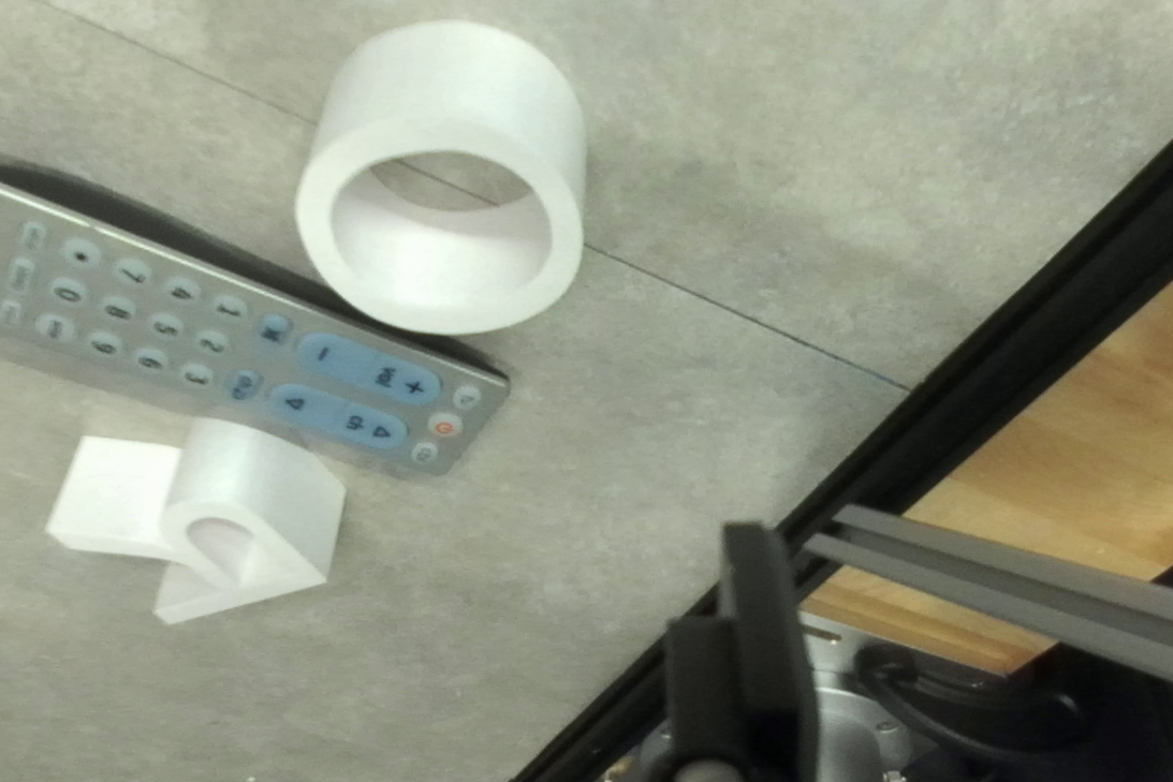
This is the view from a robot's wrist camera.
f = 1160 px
<question>Check whether the width of the white tape roll is under 11 centimeters. Write 1 for yes and 0 for no.</question>
<answer>1</answer>
